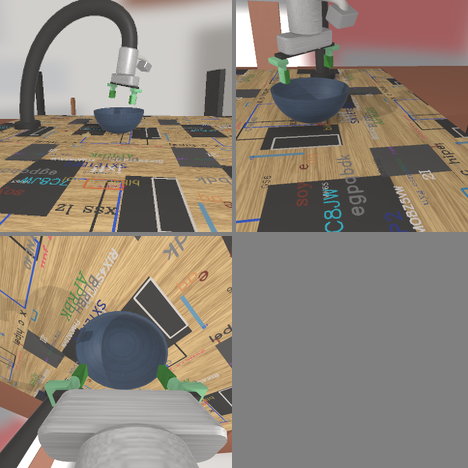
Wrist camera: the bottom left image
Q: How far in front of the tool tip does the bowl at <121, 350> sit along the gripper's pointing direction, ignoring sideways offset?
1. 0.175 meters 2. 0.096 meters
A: 2
